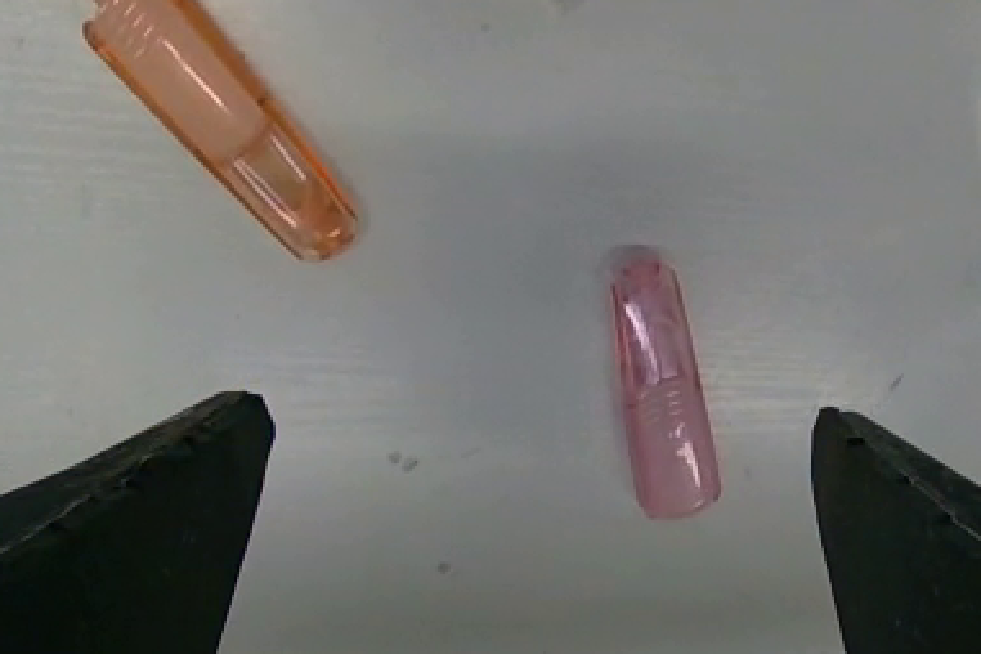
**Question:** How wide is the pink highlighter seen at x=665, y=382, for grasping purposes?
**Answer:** 2.5 centimetres

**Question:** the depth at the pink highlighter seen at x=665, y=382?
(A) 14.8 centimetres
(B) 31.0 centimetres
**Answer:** (B) 31.0 centimetres

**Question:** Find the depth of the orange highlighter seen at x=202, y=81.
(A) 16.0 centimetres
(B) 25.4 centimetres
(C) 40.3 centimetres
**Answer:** (B) 25.4 centimetres

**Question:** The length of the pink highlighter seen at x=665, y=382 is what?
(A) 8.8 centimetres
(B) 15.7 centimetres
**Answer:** (A) 8.8 centimetres

